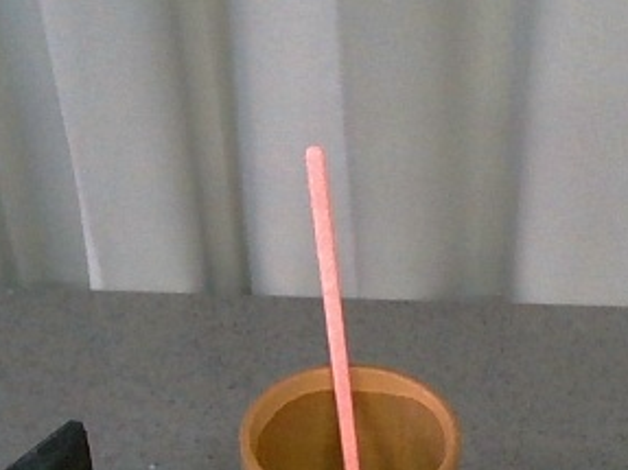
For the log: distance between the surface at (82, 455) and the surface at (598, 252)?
Around 55.7 cm.
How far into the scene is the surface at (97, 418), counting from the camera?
Around 54.1 cm.
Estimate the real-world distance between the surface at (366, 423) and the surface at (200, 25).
Around 34.2 cm.
